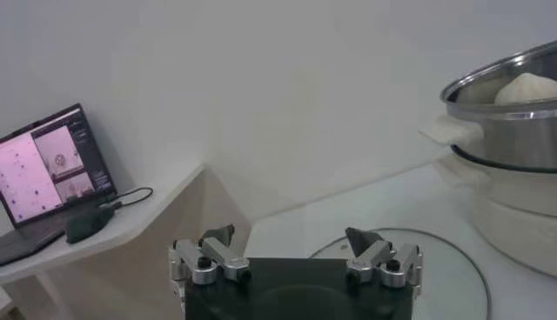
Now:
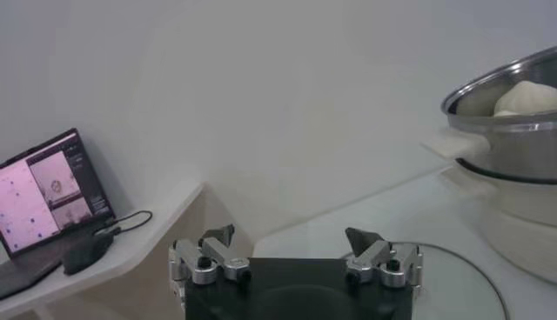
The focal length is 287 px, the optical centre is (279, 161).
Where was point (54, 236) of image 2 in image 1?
[57, 209]
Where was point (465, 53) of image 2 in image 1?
[471, 44]
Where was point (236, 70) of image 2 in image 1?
[240, 51]
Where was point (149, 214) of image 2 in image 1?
[149, 190]
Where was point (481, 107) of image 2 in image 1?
[482, 97]
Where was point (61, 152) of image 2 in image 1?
[65, 127]
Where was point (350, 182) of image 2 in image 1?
[348, 169]
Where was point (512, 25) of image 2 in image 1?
[521, 17]
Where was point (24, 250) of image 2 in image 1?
[28, 221]
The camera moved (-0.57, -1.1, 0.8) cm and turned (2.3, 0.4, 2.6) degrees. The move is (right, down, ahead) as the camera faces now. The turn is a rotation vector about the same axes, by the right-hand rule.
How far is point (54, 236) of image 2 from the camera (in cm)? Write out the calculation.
In image 1: (57, 209)
Lens distortion: small
Corrected for the turn = (57, 209) rotated by (-2.3, -0.4, -2.6) degrees = (55, 231)
Disparity in y = 231 - 236 = -5 px, too small to triangulate
Depth ~ 77.8 cm
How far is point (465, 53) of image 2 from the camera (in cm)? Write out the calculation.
In image 1: (471, 44)
Lens distortion: small
Corrected for the turn = (471, 44) rotated by (-2.3, -0.4, -2.6) degrees = (460, 49)
Disparity in x = 460 - 465 = -5 px, too small to triangulate
Depth ~ 60.3 cm
